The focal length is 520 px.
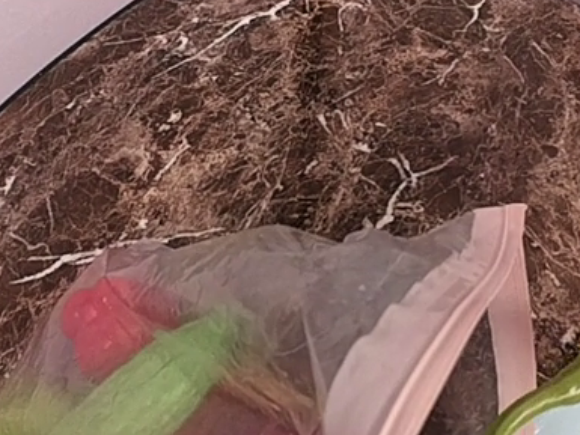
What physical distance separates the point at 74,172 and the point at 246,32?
22.1 cm

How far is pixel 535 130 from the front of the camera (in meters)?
0.427

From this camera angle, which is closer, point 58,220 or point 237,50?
point 58,220

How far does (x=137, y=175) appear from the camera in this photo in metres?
0.406

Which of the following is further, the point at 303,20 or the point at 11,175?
the point at 303,20

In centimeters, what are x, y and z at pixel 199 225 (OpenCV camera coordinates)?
(-6.7, 0.5, 37.9)

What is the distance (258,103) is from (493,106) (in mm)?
214

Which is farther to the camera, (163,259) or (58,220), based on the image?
(58,220)

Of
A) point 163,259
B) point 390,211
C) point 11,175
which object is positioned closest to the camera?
point 163,259

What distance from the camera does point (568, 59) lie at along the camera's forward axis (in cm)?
48.6

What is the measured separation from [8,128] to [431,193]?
15.37 inches

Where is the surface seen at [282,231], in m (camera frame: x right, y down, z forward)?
(-0.005, 0.010, 0.368)

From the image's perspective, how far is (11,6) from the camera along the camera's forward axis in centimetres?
43.6

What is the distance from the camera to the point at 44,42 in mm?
494

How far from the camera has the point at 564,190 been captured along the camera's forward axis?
39.1cm

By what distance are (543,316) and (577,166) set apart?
157 mm

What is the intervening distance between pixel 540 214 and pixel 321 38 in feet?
0.890

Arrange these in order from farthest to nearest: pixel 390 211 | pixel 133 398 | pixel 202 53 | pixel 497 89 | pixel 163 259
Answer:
pixel 202 53 → pixel 497 89 → pixel 390 211 → pixel 163 259 → pixel 133 398

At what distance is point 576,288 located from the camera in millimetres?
341

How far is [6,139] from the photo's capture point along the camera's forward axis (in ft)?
1.430

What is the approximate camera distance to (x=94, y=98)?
458mm

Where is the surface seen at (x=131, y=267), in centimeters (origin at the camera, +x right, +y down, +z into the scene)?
(-11.1, 3.3, 34.9)

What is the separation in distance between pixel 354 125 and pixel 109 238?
0.218 meters
